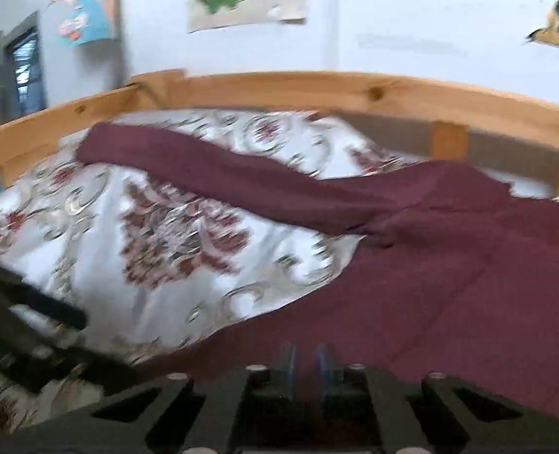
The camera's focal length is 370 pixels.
Depth estimate for the point at (313, 276), please. (in inches) A rough figure will do. 14 in.
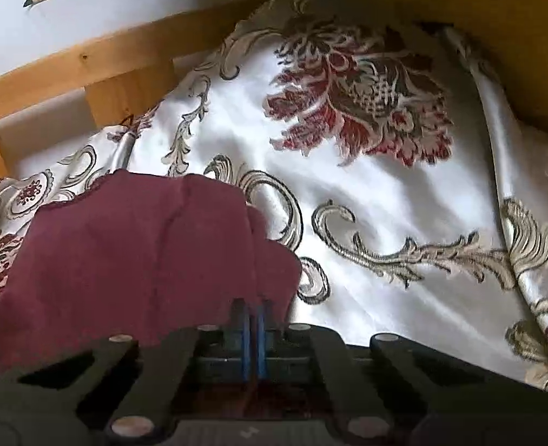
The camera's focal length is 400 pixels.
Depth estimate for the point at (310, 248), please. (in inches) A rough figure will do. 9 in.
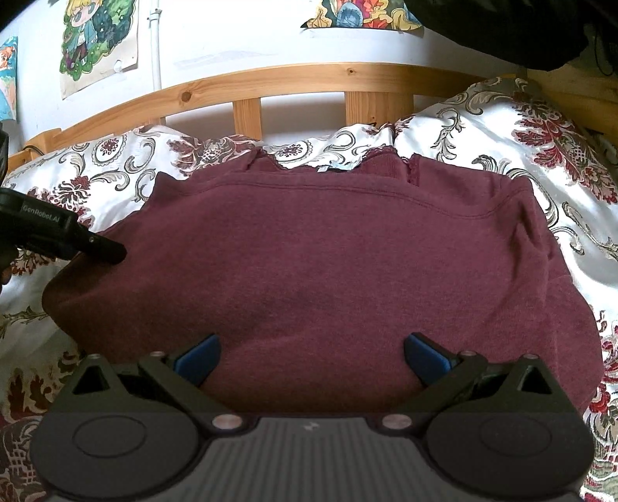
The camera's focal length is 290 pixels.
Depth estimate for the point at (329, 292), please. (in inches) A rough figure will do. 7 in.
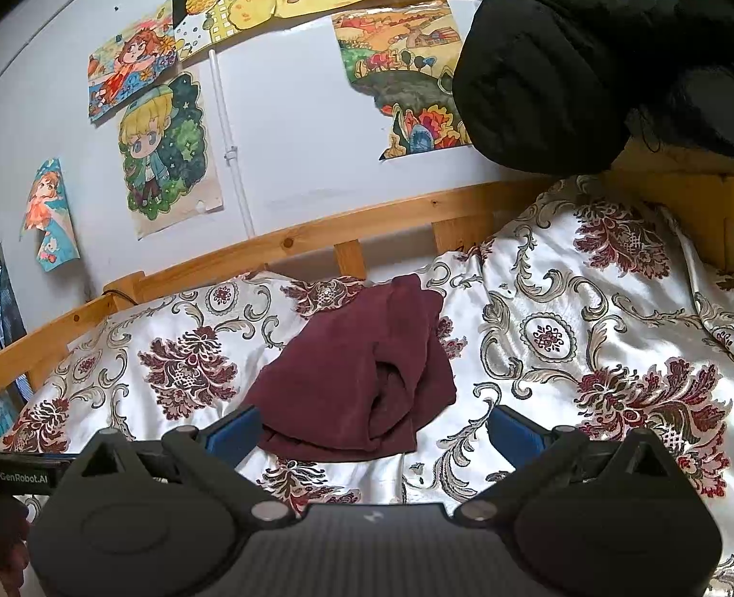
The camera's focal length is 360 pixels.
Depth estimate for the point at (177, 193), please. (in inches) A rough figure will do. 28 in.
